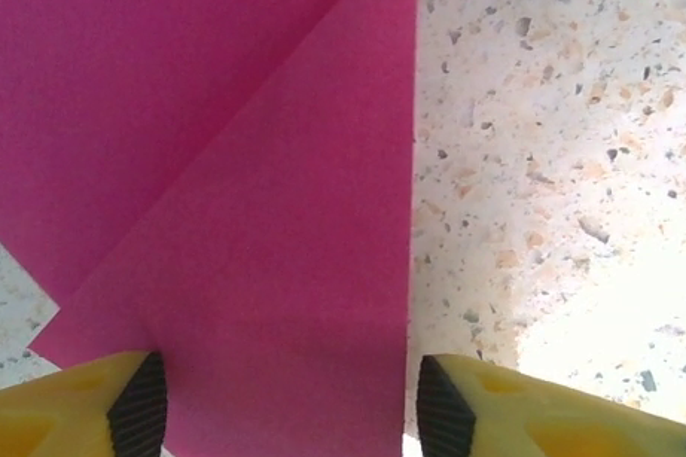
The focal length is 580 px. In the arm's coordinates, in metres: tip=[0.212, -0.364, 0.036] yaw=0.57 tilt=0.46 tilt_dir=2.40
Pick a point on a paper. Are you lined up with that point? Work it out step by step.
Paper: at (131, 24)
Where the gripper would land: (300, 352)
Offset right in the picture: about -0.033 m
Offset up in the picture: about 0.062 m
Picture right, in the arm's axes = (cos(yaw), sin(yaw)) = (cos(0.57), sin(0.57)) = (0.842, 0.540)
Picture up, in the arm's axes = (-sin(yaw), cos(yaw)) = (-0.540, 0.842)
Move = offset right * picture right + offset up * picture up = -0.033 * (0.842, 0.540) + 0.062 * (-0.540, 0.842) = (-0.061, 0.034) m
Goal = tip + move = (0.212, -0.364) + (-0.061, 0.034) = (0.151, -0.330) m
Length of the move = sqrt((-0.061)^2 + 0.034^2) = 0.070 m
Lined up (within 0.02 m)? 0.070 >= 0.02, so no
